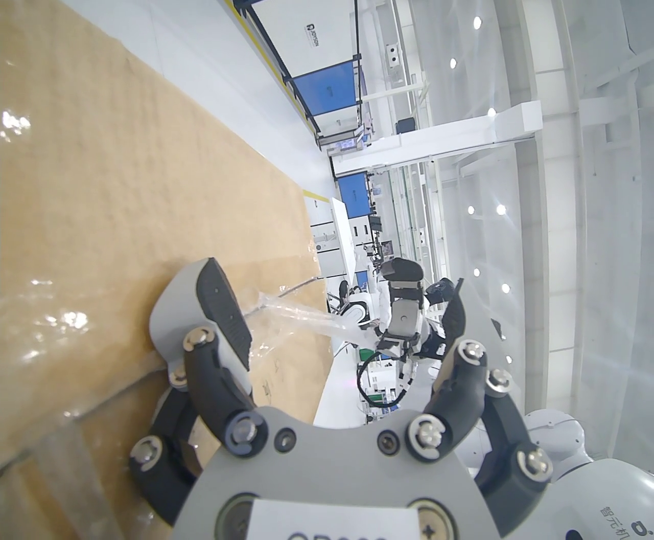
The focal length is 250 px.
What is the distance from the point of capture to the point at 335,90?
4.039 metres

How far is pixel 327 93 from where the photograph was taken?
4.086 m

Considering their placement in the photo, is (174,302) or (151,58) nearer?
(174,302)

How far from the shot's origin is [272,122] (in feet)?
8.881

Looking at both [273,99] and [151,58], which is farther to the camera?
[273,99]

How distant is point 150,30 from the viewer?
3.531ft

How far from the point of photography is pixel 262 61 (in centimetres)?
268.9

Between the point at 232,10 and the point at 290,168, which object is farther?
the point at 290,168

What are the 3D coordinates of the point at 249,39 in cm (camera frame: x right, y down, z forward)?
(-86.9, -237.7, 237.1)

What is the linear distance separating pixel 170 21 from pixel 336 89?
3358 millimetres

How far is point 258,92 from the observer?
2.442 metres

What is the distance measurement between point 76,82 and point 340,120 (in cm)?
607.2

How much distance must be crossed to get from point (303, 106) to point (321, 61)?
3.883 ft

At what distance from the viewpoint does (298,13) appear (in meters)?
2.379

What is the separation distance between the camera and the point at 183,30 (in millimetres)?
1338

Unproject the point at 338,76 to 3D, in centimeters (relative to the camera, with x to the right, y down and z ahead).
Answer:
(7.2, -297.8, 365.1)

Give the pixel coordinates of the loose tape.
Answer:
(297, 317)

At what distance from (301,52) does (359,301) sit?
10.656ft
